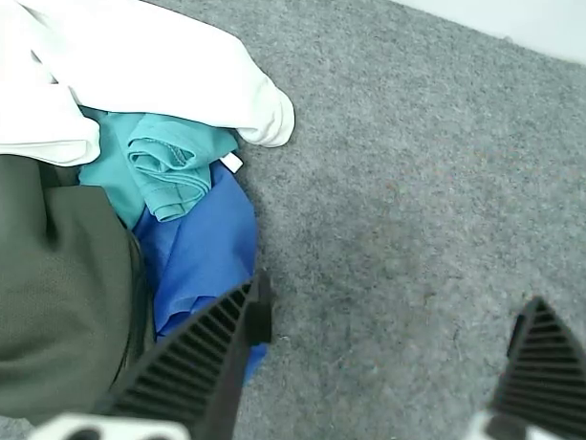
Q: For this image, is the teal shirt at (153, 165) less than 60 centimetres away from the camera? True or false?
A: true
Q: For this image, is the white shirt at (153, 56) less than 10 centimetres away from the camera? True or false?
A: false
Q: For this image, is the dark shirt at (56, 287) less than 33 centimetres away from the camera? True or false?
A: true
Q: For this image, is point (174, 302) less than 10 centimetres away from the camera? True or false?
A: false
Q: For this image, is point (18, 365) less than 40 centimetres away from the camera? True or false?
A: true
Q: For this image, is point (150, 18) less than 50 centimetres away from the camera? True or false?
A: true
